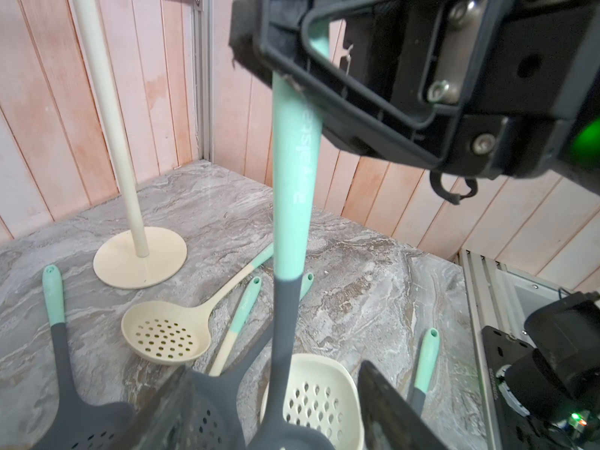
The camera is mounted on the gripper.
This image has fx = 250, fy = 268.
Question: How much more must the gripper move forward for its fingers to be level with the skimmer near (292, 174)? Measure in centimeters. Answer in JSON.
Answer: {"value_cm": 2.5}

